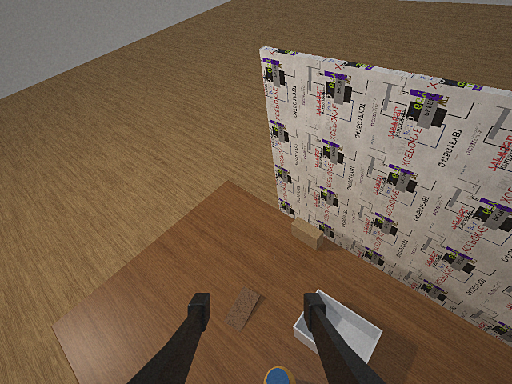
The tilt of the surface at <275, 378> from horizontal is 0 degrees.
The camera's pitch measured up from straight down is 43 degrees.
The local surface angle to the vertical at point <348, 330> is 90 degrees.
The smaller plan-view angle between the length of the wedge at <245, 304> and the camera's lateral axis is 58 degrees.
